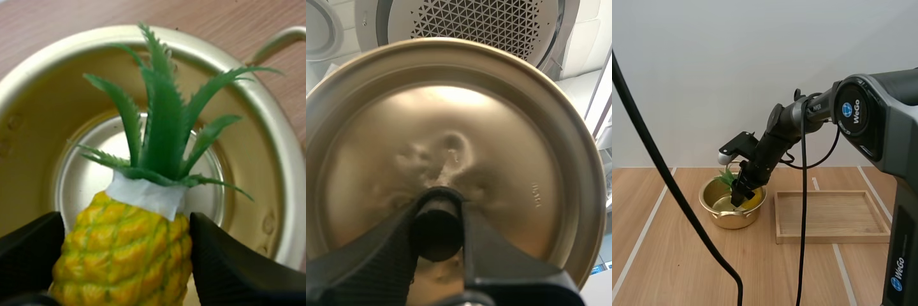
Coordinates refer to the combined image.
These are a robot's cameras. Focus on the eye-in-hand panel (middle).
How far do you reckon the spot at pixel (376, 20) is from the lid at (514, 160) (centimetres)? 128.1
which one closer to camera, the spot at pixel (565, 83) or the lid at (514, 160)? lid at (514, 160)
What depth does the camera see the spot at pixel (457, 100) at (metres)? 0.136
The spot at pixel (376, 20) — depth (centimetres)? 117.3
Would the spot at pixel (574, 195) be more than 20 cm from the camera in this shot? no
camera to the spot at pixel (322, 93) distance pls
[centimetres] 12.8
